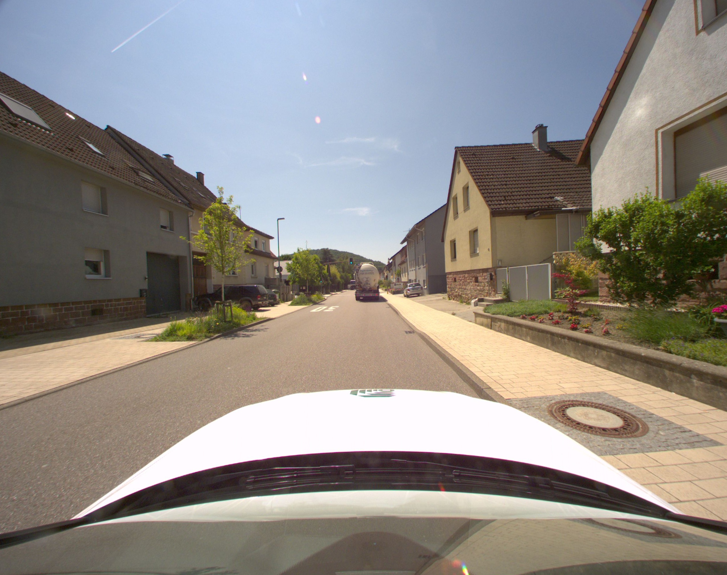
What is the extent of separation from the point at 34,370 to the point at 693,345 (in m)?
10.6

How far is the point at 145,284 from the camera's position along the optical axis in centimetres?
1445

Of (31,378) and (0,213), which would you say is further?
(0,213)

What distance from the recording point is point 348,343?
743 centimetres

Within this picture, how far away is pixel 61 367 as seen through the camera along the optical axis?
18.3ft

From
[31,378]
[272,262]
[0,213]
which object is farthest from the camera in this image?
[272,262]

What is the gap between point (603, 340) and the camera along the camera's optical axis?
4.14 meters

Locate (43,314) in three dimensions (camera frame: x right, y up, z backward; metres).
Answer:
(-11.98, -1.04, -10.01)

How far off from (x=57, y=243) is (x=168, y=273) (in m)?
6.55

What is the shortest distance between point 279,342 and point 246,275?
21.2 meters

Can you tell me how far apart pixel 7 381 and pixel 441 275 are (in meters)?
27.2

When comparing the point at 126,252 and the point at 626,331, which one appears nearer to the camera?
the point at 626,331

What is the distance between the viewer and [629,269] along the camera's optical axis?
4832mm

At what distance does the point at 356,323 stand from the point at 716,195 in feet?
32.0

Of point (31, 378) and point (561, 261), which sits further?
point (561, 261)

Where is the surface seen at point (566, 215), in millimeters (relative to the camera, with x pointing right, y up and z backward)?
(8771, 3061, -12048)

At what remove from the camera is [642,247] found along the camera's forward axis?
440 cm

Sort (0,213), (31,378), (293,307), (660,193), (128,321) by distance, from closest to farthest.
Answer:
(31,378), (660,193), (0,213), (128,321), (293,307)

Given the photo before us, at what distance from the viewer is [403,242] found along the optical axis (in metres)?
40.5

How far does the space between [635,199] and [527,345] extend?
13.1 ft

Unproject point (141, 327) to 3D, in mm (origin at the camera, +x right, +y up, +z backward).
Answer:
(-9393, -1706, -11238)

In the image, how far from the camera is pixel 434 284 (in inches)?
1103

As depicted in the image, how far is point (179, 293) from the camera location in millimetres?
17816
